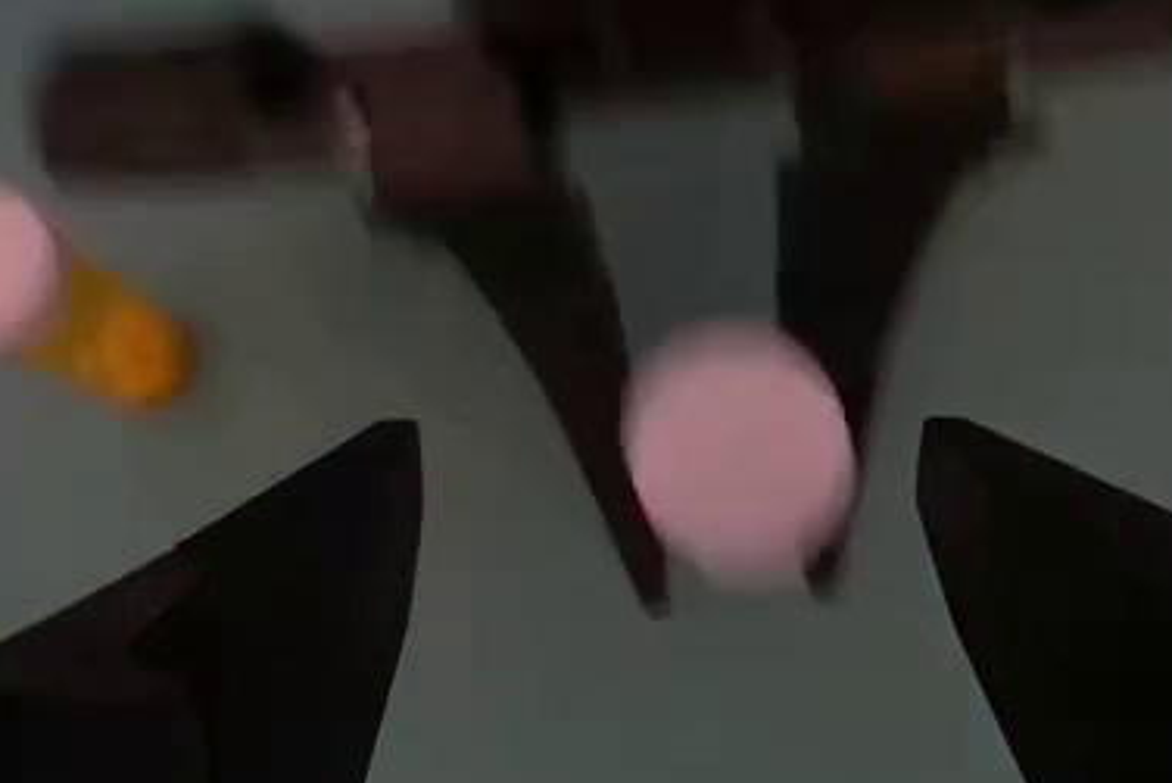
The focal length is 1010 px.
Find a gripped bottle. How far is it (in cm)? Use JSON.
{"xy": [737, 460], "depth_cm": 11.7}
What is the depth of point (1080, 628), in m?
0.08
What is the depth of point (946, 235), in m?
0.21
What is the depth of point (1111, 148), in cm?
21.4
